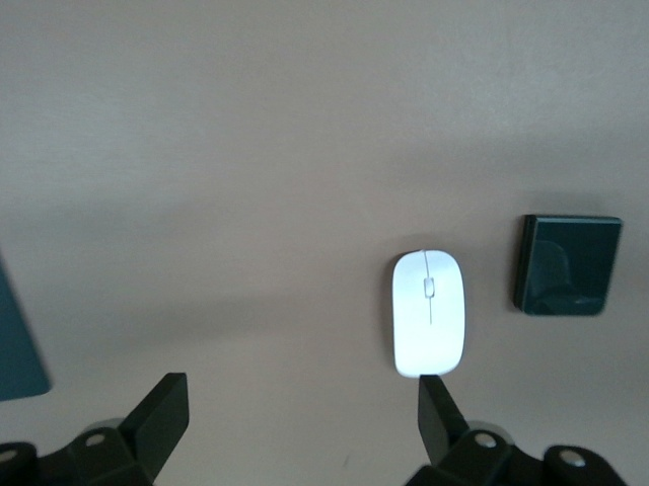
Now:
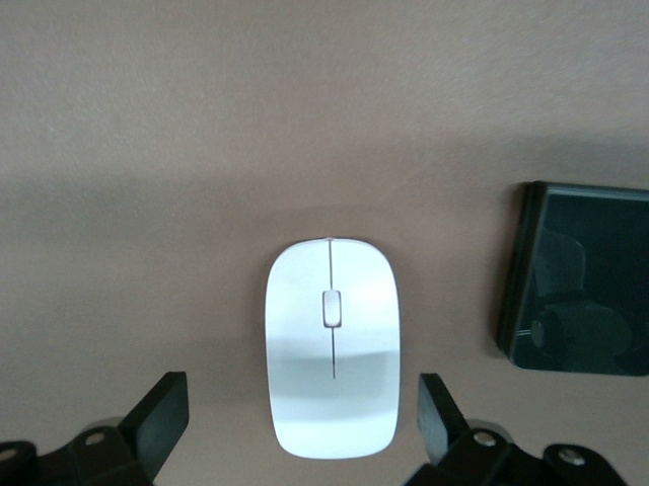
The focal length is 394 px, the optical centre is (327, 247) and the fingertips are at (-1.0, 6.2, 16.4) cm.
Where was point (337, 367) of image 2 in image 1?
[432, 318]
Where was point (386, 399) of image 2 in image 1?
[458, 335]
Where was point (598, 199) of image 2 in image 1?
[572, 224]
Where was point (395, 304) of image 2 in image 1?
[461, 284]
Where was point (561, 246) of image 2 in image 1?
[549, 255]
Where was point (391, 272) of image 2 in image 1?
[458, 267]
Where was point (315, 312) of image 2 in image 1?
[420, 289]
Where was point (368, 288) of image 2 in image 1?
[447, 276]
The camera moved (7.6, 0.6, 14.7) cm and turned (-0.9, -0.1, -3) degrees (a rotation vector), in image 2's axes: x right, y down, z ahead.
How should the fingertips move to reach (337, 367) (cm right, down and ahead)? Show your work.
Match in image 1: (432, 318)
Lens distortion: small
With the camera's turn undone = (432, 318) rotated by (0.9, 0.1, 3) degrees = (429, 317)
Parallax in x = 429 - 337 = 92 px
Pixels from centre = 429 - 327 = 102 px
Depth = (focal length * move right - pixels from centre * move ahead) / parallax = (394 * 7.6 - 102 * 14.7) / 92 = (2994.4 - 1499.4) / 92 = 1495 / 92 = 16.2 cm
Right of the camera = (x - centre x) * depth / focal length = (337 - 327) * 16.2 / 394 = 0.4 cm
Down from the camera = (y - centre y) * depth / focal length = (367 - 247) * 16.2 / 394 = 4.9 cm
From the fingertips = (right, down, depth) - fingertips = (0.4, 4.9, 16.2) - (-1.0, 6.2, 16.4) = (1.4, -1.3, -0.2) cm
Would the fingertips close on that exact spot? maybe
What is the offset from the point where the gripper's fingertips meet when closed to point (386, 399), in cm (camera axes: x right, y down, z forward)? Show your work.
Match in image 1: (458, 335)
Lens distortion: small
With the camera's turn undone = (458, 335) rotated by (0.9, 0.1, 3) degrees = (454, 335)
Parallax in x = 454 - 386 = 68 px
Pixels from centre = 454 - 327 = 127 px
Depth = (focal length * move right - pixels from centre * move ahead) / parallax = (394 * 7.6 - 127 * 14.7) / 68 = (2994.4 - 1866.9) / 68 = 1127.5 / 68 = 16.6 cm
Right of the camera = (x - centre x) * depth / focal length = (386 - 327) * 16.6 / 394 = 2.5 cm
Down from the camera = (y - centre y) * depth / focal length = (399 - 247) * 16.6 / 394 = 6.4 cm
From the fingertips = (right, down, depth) - fingertips = (2.5, 6.4, 16.6) - (-1.0, 6.2, 16.4) = (3.5, 0.2, 0.2) cm
Would the fingertips close on that exact spot? maybe
